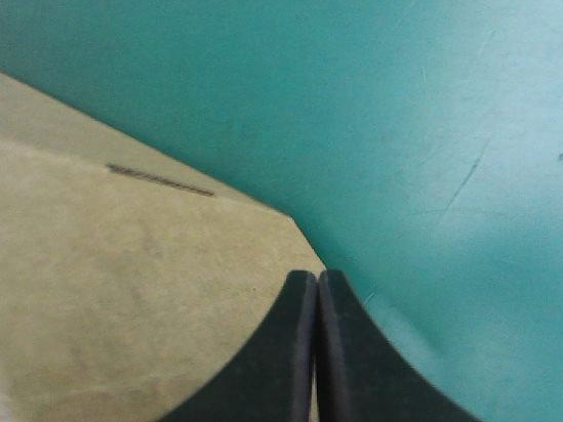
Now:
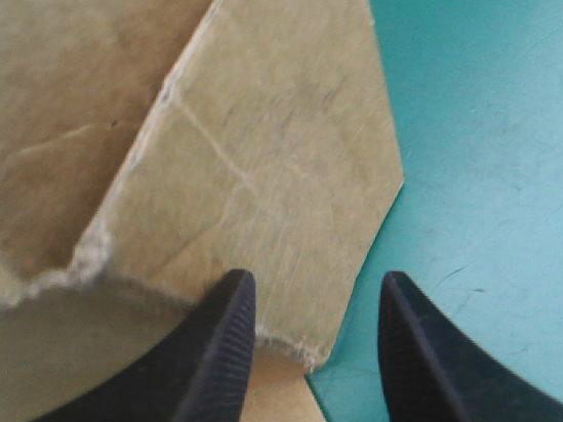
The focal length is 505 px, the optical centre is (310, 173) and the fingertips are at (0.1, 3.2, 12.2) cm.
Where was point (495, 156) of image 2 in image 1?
[381, 168]
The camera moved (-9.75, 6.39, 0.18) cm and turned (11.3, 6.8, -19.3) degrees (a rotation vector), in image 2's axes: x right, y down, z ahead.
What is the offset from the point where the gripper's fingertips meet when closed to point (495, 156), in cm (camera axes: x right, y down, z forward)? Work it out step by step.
Same point in image 1: (381, 168)
Lens distortion: small
Corrected for the turn = (381, 168) rotated by (-11.3, -6.8, 19.3) degrees = (303, 281)
Parallax in x = 303 − 495 = -192 px
Pixels from centre = 303 − 310 = -7 px
Depth = (focal length × move right − pixels from centre × move ahead) ÷ parallax = (505 × (-9.75) − (-7) × 0.18) ÷ (-192) = (-4923.75 − (-1.26)) ÷ (-192) = -4922.49 ÷ (-192) = 25.6 cm
Right of the camera = (x − centre x) × depth ÷ focal length = (495 − 310) × 25.6 ÷ 505 = 9.4 cm
Down from the camera = (y − centre y) × depth ÷ focal length = (156 − 173) × 25.6 ÷ 505 = -0.9 cm
From the fingertips = (right, down, depth) − fingertips = (9.4, -0.9, 25.6) − (0.1, 3.2, 12.2) = (9.3, -4.1, 13.4) cm
Between the fingers? no
